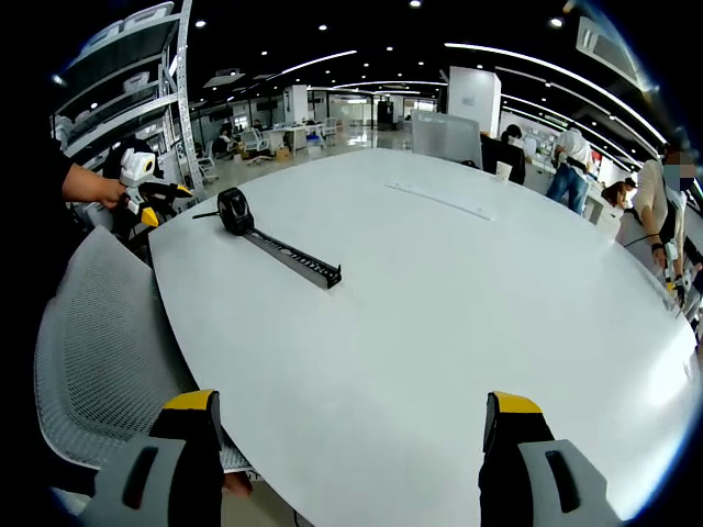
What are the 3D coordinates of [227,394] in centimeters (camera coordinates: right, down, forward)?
(-11.9, 10.9, 17.9)

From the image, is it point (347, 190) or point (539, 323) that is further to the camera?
point (347, 190)

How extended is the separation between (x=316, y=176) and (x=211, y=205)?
0.322 meters

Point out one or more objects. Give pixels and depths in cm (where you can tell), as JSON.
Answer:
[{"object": "grey mesh chair", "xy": [93, 350]}, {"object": "tape measure", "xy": [235, 210], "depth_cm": 38.5}]

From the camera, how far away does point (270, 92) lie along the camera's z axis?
4092mm

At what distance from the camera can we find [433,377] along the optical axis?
0.191m

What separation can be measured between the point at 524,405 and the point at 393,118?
5.690m

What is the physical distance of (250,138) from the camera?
3679 mm

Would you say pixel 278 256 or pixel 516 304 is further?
pixel 278 256

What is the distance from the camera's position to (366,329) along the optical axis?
23.6 centimetres

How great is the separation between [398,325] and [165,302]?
1.105 ft

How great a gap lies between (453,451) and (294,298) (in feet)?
0.766

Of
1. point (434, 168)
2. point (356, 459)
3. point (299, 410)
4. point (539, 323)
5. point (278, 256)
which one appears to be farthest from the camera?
point (434, 168)

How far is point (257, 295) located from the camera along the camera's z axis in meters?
0.277

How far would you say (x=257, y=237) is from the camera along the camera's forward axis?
0.381 meters

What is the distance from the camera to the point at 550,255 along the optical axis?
1.068 ft

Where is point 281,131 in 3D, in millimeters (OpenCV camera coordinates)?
(-1346, -2813, 3592)

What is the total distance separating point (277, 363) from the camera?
0.207 m
